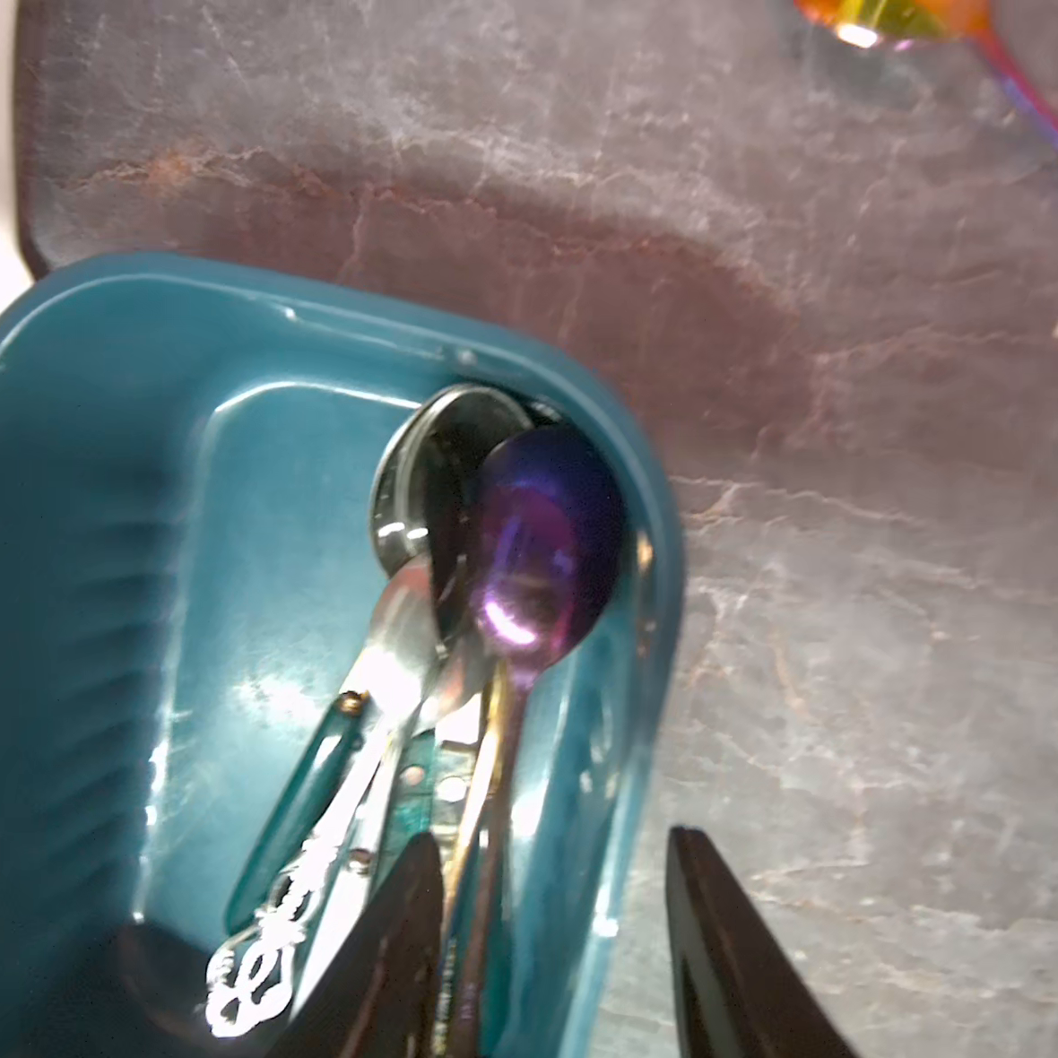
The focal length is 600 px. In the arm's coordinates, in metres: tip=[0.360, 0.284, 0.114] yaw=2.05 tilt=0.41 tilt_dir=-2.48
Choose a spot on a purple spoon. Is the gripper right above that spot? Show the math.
Purple spoon: pixel (547, 541)
Going straight down, the gripper lands at: (580, 683)
Gap right in the picture ≈ -0.006 m
Gap up in the picture ≈ 0.044 m
Picture right, in the arm's axes = (cos(yaw), sin(yaw)) = (cos(2.05), sin(2.05)) = (-0.461, 0.887)
Picture up, in the arm's axes = (-sin(yaw), cos(yaw)) = (-0.887, -0.461)
Move = gap right * picture right + gap up * picture up = -0.006 * (-0.461, 0.887) + 0.044 * (-0.887, -0.461) = (-0.036, -0.026) m
Goal = tip + move = (0.360, 0.284) + (-0.036, -0.026) = (0.324, 0.258) m
Distance to move = sqrt((-0.036)^2 + (-0.026)^2) = 0.044 m
Lined up (within 0.02 m)? 0.044 >= 0.02, so no
